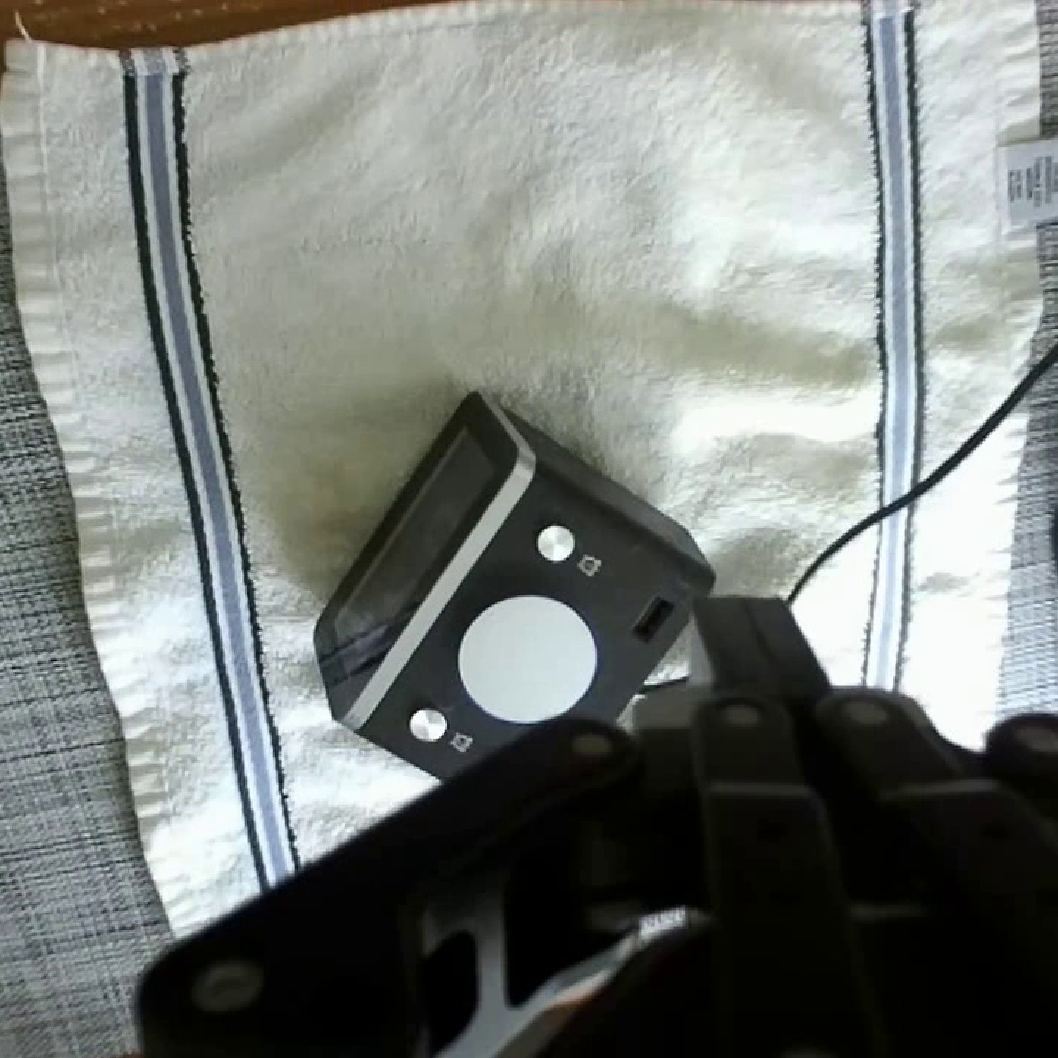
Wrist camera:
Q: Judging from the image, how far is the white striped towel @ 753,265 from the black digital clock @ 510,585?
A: 134 mm
